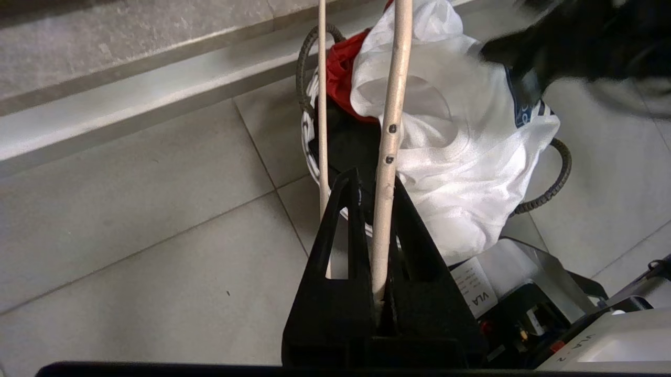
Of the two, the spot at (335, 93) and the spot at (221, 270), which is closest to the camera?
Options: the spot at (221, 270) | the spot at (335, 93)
the spot at (335, 93)
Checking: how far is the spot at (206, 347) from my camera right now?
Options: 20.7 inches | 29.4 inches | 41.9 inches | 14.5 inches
29.4 inches
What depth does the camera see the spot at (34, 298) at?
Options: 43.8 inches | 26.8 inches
26.8 inches
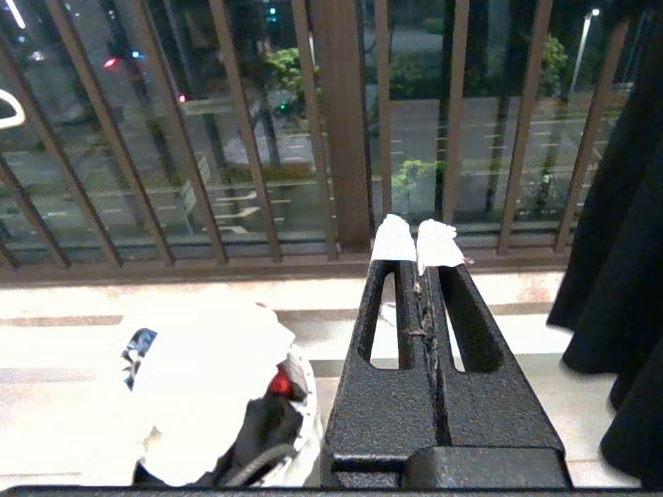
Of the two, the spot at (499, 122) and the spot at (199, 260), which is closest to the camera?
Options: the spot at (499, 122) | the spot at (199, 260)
the spot at (499, 122)
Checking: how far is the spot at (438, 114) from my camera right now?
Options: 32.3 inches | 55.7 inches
32.3 inches
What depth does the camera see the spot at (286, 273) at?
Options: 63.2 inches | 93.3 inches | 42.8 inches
42.8 inches
